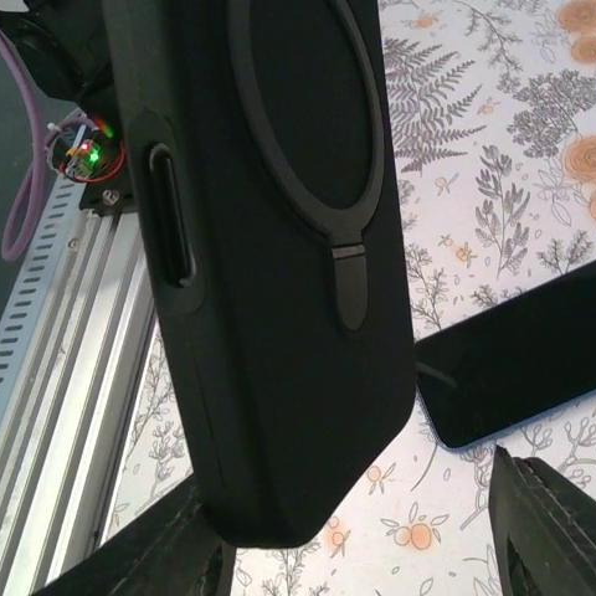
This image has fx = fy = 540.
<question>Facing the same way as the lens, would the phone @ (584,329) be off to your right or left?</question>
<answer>Right.</answer>
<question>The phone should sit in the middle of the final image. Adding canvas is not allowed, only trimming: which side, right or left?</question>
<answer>Left.</answer>
